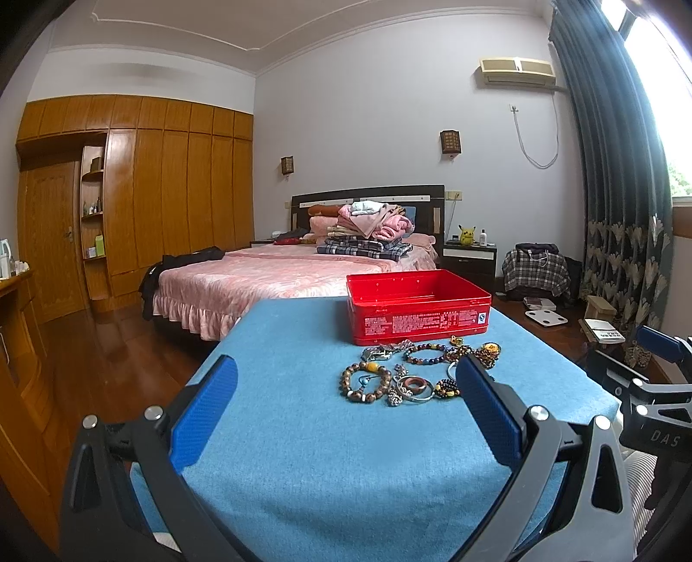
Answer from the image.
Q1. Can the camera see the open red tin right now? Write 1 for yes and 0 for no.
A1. 1

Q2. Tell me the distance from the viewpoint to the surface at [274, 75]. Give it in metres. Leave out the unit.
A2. 3.10

